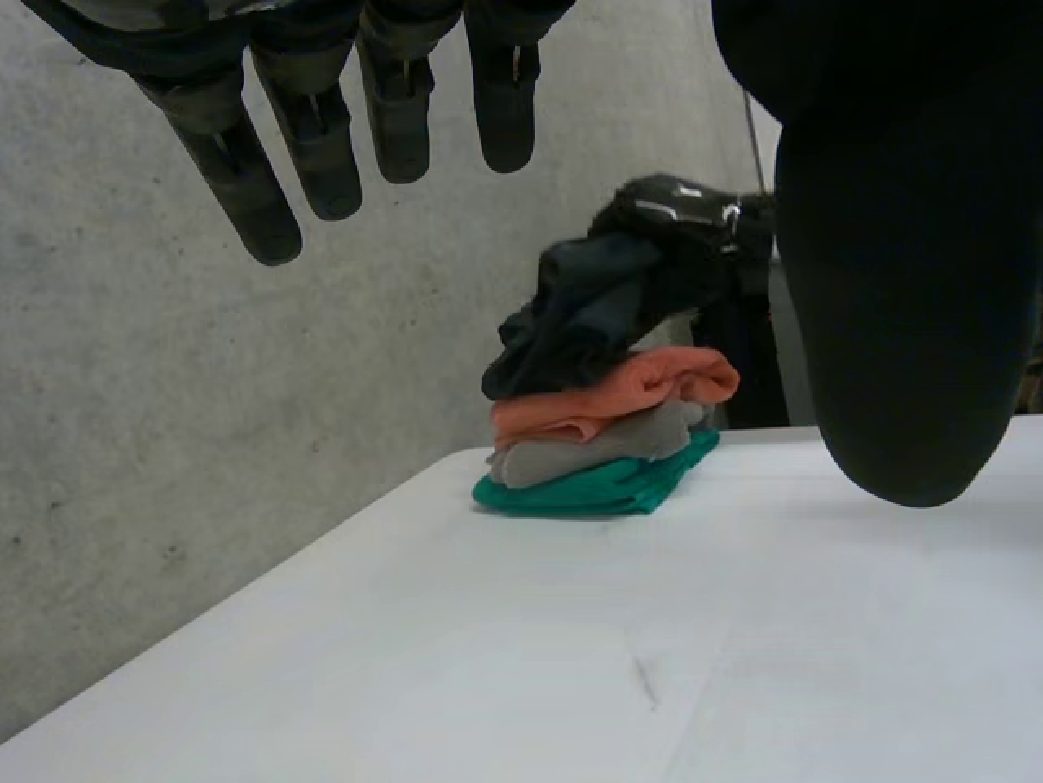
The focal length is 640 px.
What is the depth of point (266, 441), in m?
0.754
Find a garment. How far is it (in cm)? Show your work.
Location: (675, 371)
Endpoints: (498, 430), (728, 363)
Size in the image = sqrt((728 - 498)^2 + (430 - 363)^2) = 240 px
Physical size: about 24.9 cm
Distance from the camera = focal length * physical size / size in the image = 640 * 24.9 / 240 = 66.4 cm
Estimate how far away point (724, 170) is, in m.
2.221
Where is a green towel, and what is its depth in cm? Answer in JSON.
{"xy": [621, 488], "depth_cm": 59.1}
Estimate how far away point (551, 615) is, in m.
0.484
